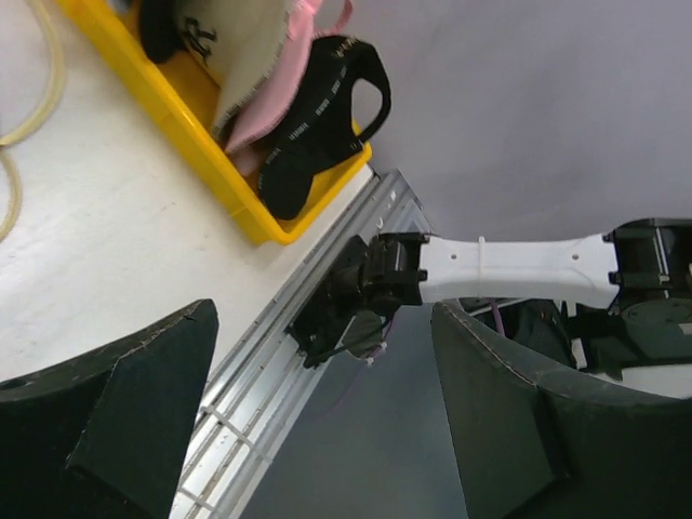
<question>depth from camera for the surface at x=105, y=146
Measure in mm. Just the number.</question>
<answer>417</answer>
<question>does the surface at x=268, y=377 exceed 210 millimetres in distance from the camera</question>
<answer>Yes.</answer>
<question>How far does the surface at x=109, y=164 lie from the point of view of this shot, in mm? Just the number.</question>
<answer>416</answer>
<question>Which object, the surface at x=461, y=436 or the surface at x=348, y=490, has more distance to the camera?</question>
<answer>surface at x=348, y=490</answer>
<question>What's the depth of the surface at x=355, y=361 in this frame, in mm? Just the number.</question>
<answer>584</answer>
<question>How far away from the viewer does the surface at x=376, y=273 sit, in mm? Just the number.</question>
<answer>480</answer>
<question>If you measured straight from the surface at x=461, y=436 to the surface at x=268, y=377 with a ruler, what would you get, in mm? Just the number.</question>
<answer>394</answer>
